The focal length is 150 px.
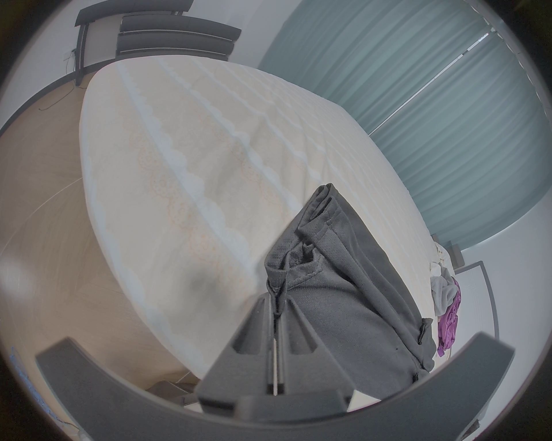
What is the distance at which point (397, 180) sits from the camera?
75.8cm

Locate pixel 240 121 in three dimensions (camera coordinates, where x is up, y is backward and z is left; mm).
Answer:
(130, -171, 46)

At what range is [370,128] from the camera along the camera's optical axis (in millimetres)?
1182

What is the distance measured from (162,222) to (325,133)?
0.385 metres

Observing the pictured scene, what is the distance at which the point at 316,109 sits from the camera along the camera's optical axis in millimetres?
422

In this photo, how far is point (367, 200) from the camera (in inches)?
11.05

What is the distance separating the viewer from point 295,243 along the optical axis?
130 millimetres

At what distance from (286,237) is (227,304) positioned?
0.229ft

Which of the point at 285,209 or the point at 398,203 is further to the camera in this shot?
the point at 398,203

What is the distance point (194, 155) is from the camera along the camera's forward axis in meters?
0.115

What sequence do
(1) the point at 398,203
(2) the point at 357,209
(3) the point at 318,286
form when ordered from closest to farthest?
(3) the point at 318,286 < (2) the point at 357,209 < (1) the point at 398,203

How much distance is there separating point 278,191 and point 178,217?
9.6 cm

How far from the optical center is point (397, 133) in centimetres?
103.5

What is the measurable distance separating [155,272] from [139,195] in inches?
2.13

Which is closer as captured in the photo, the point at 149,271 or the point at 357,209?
the point at 149,271

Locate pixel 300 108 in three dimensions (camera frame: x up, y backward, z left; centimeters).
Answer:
(29.6, -33.4, -6.7)

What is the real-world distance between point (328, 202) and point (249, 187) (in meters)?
0.097

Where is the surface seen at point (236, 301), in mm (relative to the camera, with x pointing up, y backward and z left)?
(-54, -89, 26)

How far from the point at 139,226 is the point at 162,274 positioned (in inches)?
1.33

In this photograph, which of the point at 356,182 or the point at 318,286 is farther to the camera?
the point at 356,182

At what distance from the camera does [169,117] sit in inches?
4.57

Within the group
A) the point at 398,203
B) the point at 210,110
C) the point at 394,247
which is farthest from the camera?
the point at 398,203

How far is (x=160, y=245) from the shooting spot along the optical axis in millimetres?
78
